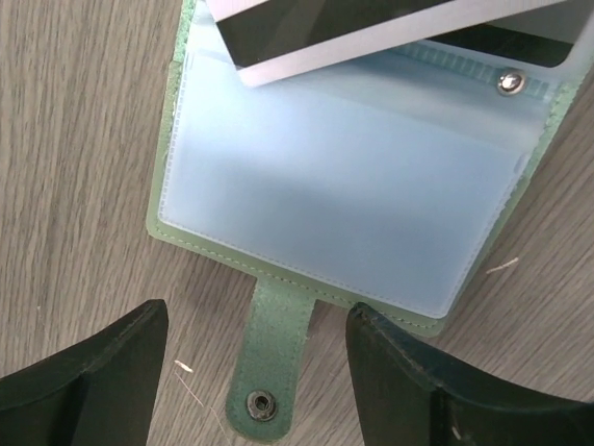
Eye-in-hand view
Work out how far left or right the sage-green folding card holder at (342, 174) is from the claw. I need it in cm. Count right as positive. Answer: 2.5
